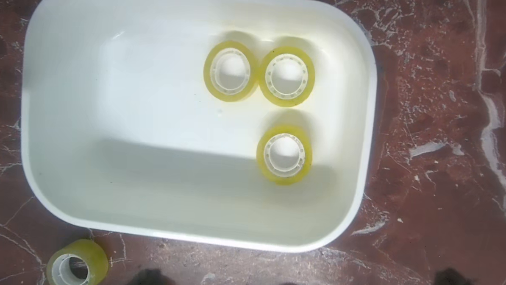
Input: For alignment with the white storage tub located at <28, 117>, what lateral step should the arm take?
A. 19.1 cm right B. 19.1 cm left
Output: B
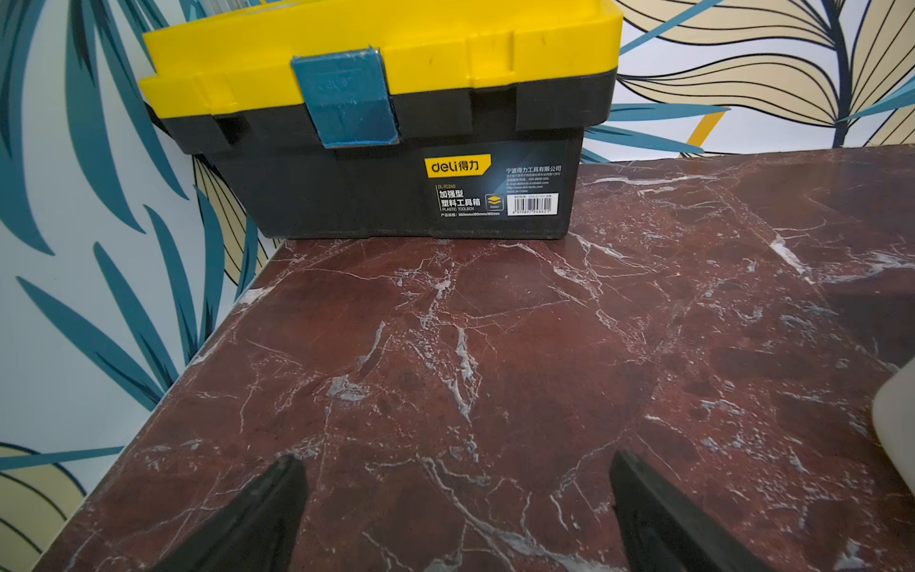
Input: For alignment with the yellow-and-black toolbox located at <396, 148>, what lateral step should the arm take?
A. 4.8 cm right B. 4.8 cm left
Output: B
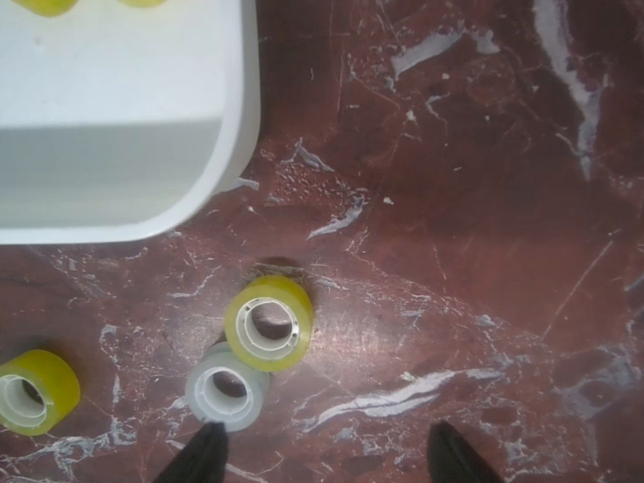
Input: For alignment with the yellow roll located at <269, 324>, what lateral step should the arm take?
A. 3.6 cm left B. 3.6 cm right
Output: A
